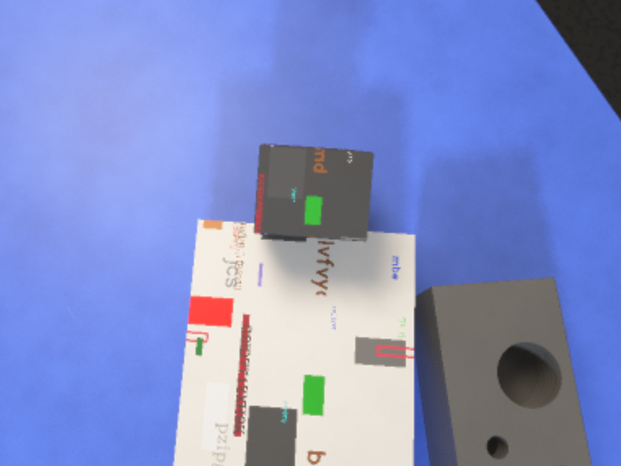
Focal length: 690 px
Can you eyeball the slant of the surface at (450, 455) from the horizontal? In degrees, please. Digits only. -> 89
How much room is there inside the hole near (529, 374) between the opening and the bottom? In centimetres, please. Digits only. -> 2.6
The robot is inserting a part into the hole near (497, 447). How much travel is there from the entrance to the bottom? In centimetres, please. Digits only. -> 1.3
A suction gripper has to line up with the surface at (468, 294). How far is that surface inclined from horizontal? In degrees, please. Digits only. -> 0
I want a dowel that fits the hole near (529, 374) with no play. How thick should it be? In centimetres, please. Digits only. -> 2.5
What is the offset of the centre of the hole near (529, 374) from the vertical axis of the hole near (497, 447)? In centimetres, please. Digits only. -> 3.1
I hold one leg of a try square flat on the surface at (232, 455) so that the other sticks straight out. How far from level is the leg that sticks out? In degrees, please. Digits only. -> 90
